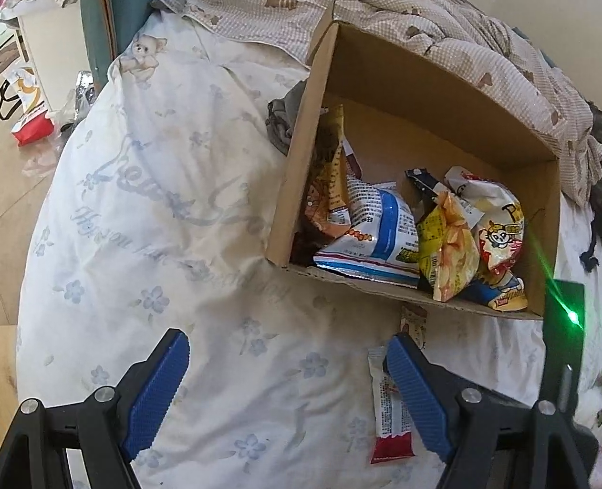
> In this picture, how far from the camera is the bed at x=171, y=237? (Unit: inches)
About 9.1 inches.
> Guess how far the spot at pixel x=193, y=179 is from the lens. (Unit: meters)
About 0.265 meters.
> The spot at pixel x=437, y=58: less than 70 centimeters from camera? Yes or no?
Yes.
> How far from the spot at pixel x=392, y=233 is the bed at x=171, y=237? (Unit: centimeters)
About 17.9 centimeters.
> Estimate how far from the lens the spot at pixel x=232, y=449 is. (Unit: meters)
About 0.173 meters.
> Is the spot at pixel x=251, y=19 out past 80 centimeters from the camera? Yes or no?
No.
